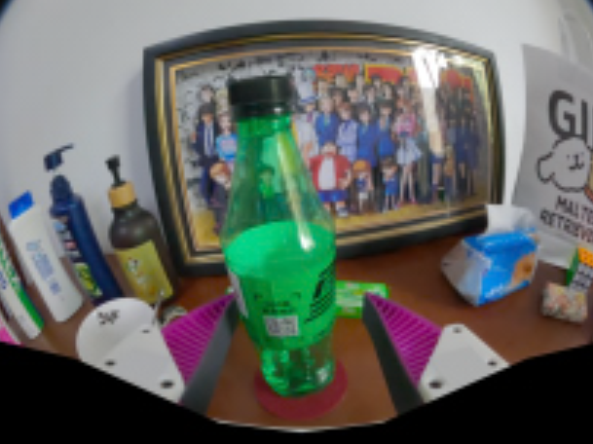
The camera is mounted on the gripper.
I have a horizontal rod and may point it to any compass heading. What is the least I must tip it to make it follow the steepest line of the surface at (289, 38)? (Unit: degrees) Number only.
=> 59
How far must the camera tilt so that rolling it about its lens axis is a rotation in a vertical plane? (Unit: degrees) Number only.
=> 28
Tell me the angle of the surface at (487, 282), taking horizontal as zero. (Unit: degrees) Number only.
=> 61
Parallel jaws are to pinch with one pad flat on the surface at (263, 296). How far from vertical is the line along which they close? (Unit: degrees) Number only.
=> 88
